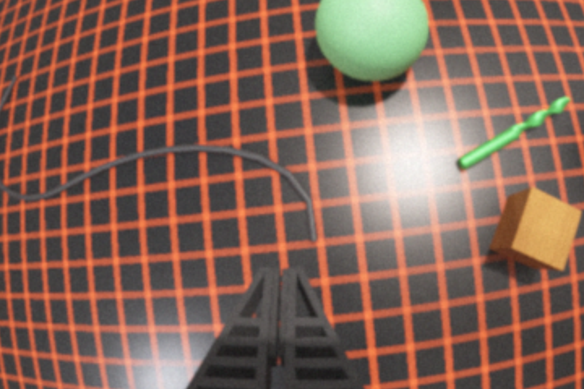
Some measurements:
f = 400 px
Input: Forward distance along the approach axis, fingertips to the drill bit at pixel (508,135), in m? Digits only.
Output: 0.090
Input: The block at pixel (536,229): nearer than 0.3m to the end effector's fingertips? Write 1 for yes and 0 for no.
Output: 1
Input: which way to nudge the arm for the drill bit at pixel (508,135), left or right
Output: right
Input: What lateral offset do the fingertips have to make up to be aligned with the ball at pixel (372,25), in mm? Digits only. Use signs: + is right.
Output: +36
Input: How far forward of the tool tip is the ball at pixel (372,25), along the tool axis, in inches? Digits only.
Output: 3.7
